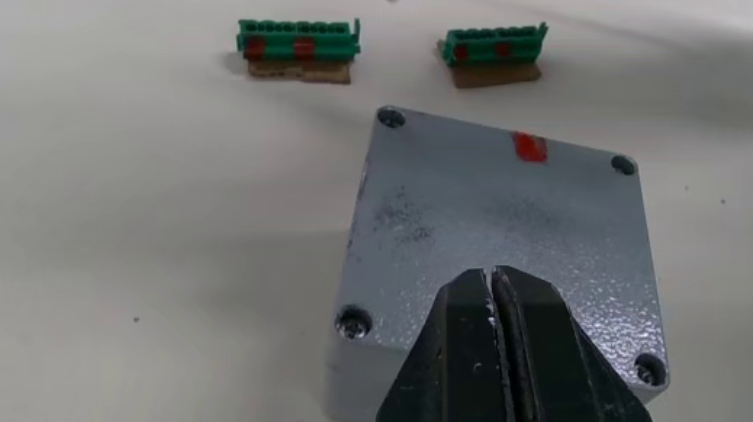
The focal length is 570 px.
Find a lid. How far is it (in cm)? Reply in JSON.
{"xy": [496, 235], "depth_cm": 13.8}
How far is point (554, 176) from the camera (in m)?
0.152
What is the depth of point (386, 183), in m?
0.140
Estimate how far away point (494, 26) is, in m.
0.257
